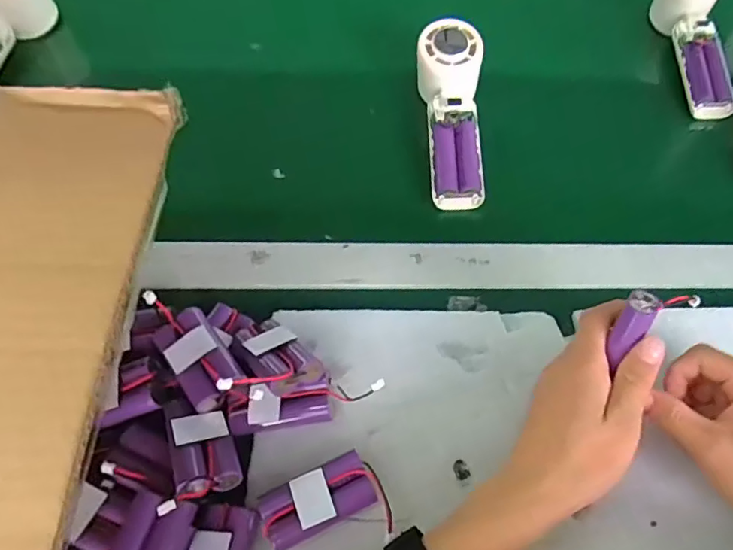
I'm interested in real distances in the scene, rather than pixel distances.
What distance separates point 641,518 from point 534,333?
5.52 inches

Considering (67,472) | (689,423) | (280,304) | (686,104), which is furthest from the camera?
(686,104)

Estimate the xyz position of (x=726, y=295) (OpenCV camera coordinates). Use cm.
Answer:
(28.6, 1.6, 39.0)

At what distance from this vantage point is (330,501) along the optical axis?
0.32 meters

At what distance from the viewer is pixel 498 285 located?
410 millimetres

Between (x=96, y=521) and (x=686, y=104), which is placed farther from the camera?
(x=686, y=104)

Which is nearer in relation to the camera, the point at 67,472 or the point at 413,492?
the point at 67,472

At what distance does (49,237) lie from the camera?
26.4 centimetres

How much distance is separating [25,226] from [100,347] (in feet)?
0.25

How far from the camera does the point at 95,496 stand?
1.138 feet

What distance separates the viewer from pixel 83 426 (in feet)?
0.72

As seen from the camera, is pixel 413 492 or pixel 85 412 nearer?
pixel 85 412

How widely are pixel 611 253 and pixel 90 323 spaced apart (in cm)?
36.0

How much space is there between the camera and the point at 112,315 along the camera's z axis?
9.56 inches

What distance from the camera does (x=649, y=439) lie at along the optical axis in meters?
0.33

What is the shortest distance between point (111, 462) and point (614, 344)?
316mm

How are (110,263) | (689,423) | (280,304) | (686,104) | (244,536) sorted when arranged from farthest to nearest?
(686,104) > (280,304) > (244,536) > (689,423) > (110,263)

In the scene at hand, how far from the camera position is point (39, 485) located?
0.688 feet

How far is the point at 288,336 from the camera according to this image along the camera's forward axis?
36.9cm

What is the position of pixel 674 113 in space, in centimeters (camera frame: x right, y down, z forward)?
(30.0, -15.6, 49.7)

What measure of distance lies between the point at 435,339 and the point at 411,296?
0.04 metres

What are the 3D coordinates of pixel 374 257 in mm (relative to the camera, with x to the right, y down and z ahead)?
(9, -12, 435)

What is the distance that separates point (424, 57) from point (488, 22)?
0.545 feet
